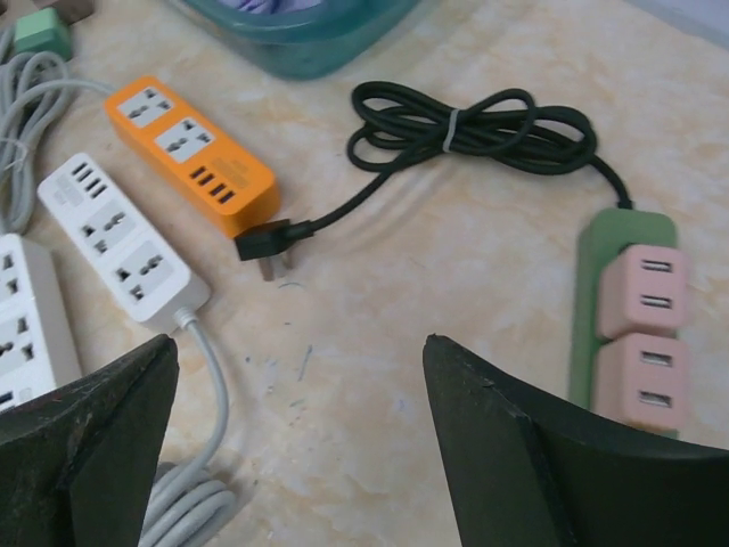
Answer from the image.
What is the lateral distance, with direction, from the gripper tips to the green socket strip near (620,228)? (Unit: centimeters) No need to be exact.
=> 18 to the right
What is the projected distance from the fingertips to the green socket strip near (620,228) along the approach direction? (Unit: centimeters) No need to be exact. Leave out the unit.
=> 13
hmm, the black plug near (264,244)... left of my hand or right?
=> left
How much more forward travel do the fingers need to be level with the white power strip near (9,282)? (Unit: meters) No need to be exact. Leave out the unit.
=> 0.13
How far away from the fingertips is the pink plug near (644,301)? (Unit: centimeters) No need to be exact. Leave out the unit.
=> 18
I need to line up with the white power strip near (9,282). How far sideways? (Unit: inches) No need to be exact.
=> 8 to the left
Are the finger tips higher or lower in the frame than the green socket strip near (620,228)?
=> lower
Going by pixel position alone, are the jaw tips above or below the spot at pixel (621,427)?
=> above
